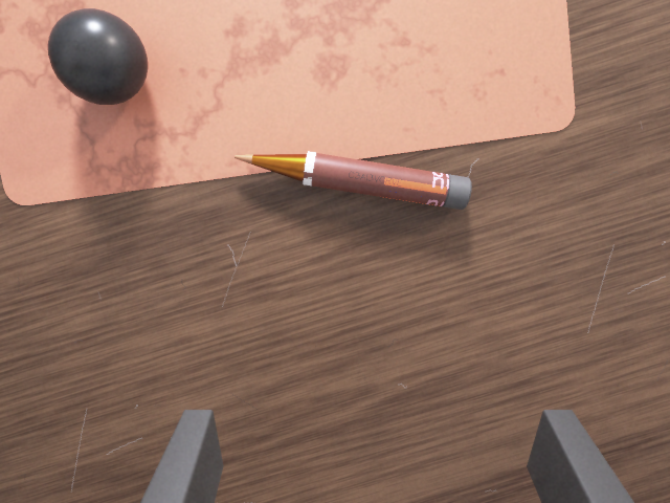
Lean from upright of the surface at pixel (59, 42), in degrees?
66°
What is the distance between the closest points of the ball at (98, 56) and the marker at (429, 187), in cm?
5.5 cm
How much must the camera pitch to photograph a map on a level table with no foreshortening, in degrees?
6°
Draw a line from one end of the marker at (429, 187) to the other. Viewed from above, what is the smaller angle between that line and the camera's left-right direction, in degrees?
9°
